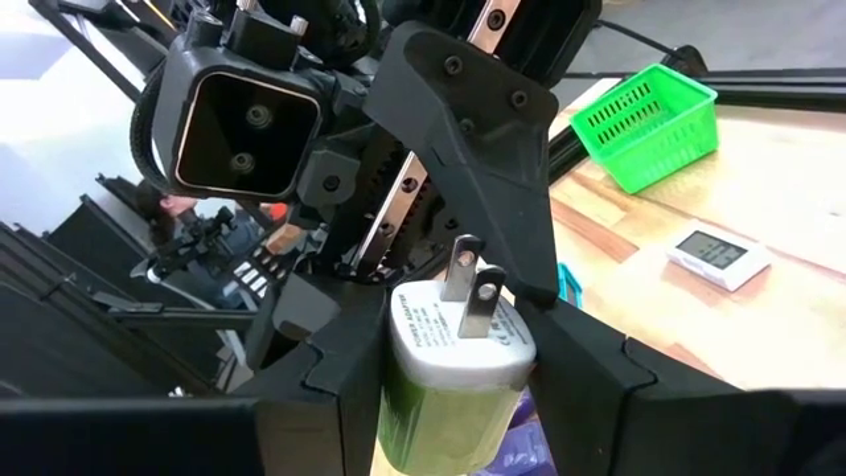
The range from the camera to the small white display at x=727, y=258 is 29.4 cm.
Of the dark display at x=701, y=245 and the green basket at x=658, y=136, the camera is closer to the dark display.
